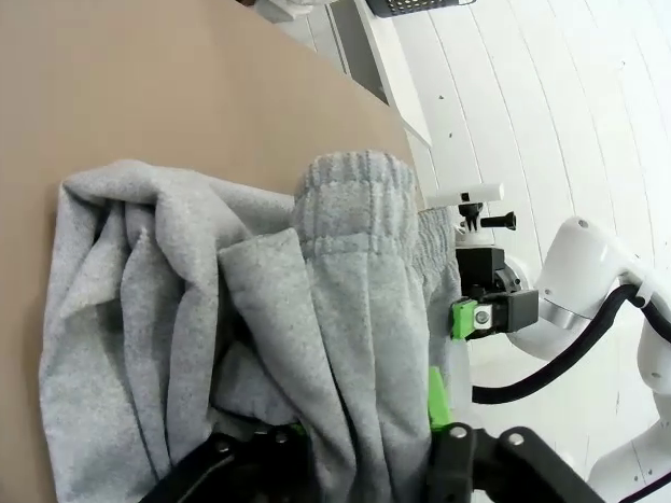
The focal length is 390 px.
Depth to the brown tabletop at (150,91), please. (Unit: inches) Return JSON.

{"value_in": 5.3}

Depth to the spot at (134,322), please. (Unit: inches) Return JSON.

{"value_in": 3.8}

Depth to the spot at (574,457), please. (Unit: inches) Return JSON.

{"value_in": 64.7}

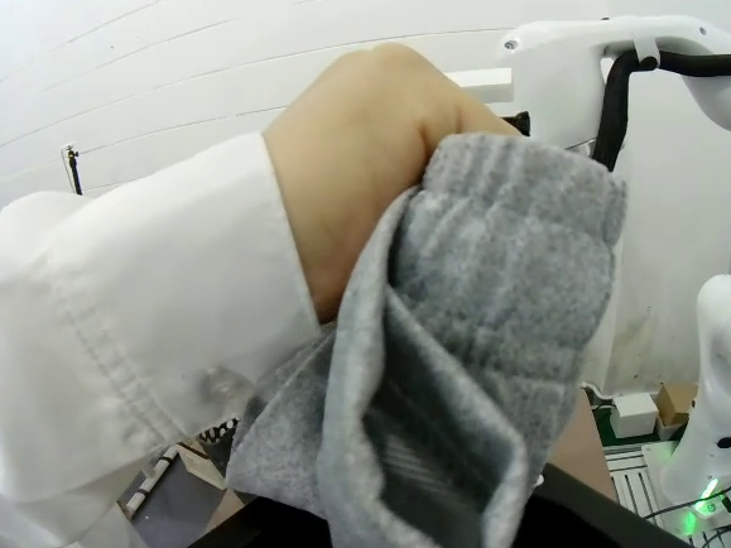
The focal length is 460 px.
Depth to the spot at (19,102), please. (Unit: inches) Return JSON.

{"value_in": 72.0}

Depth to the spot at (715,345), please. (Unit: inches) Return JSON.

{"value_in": 21.0}

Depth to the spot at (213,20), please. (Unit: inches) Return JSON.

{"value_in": 61.9}

